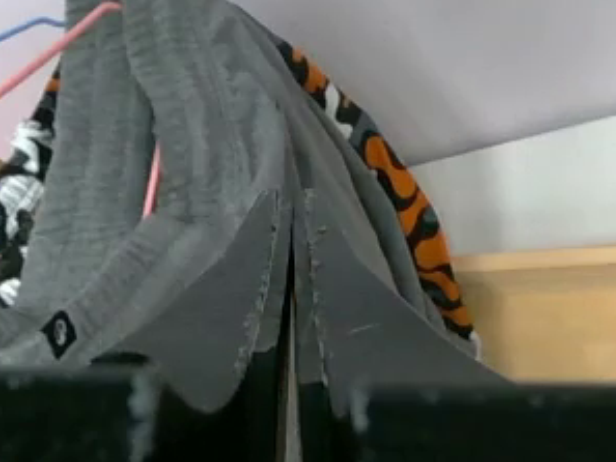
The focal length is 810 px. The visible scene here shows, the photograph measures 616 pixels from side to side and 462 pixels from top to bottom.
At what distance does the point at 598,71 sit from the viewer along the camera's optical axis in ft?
2.021

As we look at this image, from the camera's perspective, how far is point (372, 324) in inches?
3.60

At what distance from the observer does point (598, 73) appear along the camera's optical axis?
61.6cm

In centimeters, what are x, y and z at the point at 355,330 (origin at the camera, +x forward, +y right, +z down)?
(8.9, 0.5, 1.1)

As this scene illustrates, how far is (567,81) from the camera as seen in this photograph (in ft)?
2.057

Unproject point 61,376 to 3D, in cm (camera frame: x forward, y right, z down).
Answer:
(3.8, -1.2, 0.7)

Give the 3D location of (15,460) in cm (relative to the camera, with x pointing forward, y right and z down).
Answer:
(3.7, -1.3, 1.0)

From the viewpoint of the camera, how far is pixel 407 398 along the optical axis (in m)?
0.039

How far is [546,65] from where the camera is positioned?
613 millimetres

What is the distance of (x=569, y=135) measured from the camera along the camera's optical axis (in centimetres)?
74.1

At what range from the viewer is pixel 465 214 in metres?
0.772

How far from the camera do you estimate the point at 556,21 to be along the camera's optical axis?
1.890 ft
